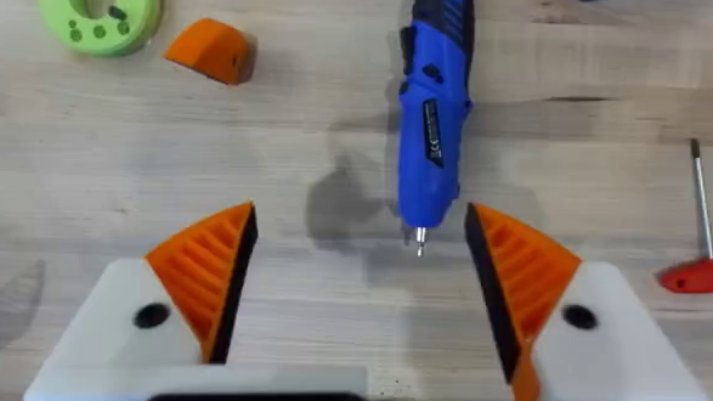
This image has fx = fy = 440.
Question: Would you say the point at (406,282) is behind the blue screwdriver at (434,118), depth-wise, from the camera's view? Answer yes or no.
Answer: Yes.

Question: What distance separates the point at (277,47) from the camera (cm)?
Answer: Its depth is about 35.9 cm.

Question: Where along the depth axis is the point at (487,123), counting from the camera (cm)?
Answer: I'd estimate 36.2 cm.

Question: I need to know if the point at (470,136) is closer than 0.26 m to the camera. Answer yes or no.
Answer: No.

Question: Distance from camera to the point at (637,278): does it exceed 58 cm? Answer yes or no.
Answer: No.

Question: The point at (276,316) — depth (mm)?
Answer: 389 mm or so.

